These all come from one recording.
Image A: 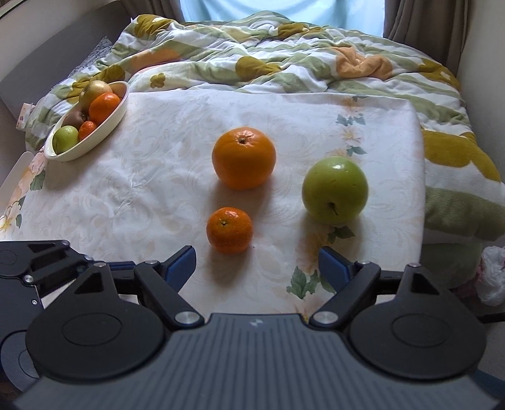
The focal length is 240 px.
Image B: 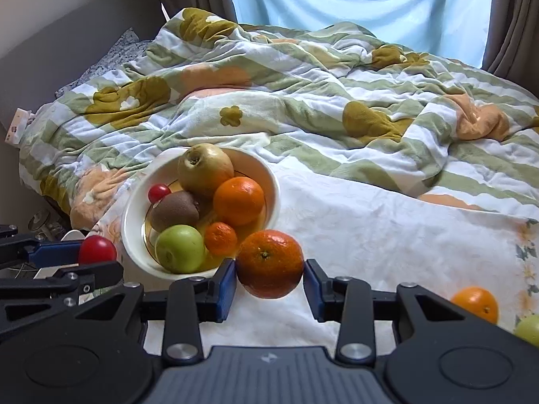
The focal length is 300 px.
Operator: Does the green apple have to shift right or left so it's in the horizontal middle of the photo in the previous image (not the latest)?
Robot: left
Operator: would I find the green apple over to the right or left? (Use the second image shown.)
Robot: left
